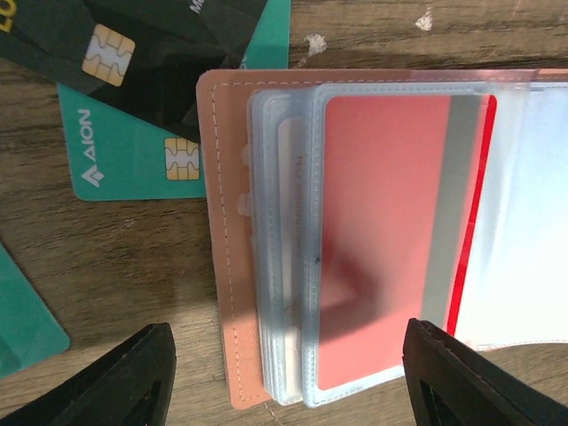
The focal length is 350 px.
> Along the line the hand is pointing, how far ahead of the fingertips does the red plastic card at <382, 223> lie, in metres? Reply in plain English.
Only counting the approach direction, the red plastic card at <382, 223> is forward of the fingertip plane by 0.013 meters.
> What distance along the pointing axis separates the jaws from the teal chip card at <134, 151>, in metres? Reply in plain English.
The forward distance from the fingertips along the approach axis to the teal chip card at <134, 151> is 0.014 meters.
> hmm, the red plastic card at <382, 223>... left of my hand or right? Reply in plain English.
To center on the red plastic card at <382, 223>, the arm must translate right.
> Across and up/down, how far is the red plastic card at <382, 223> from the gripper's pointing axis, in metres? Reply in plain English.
The alignment correction needed for the red plastic card at <382, 223> in the gripper frame is 0.025 meters to the right and 0.030 meters up.
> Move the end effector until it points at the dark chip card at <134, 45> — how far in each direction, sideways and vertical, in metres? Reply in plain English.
In the plane perpendicular to the gripper's axis, the tool must move to align with the dark chip card at <134, 45> by 0.036 meters to the left and 0.074 meters up.
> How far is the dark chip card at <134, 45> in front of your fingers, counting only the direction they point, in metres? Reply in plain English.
Along the gripper's pointing direction, the dark chip card at <134, 45> lies ahead of the fingertips by 0.016 meters.
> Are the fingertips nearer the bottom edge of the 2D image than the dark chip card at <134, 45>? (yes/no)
Yes.
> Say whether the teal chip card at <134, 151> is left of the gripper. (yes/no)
yes
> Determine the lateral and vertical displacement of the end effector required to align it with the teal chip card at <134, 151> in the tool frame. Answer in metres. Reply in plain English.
To center the teal chip card at <134, 151> on the tool axis, the gripper moves 0.039 meters to the left and 0.050 meters up.
